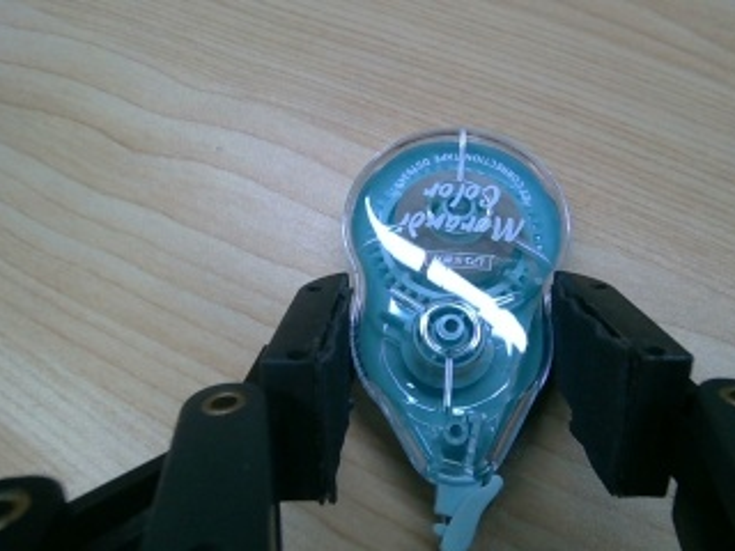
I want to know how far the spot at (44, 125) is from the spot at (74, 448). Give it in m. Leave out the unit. 0.10
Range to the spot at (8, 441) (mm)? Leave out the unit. 110
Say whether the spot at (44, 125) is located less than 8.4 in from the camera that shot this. Yes
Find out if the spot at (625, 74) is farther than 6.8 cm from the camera Yes
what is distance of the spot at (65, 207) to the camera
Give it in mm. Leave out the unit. 138
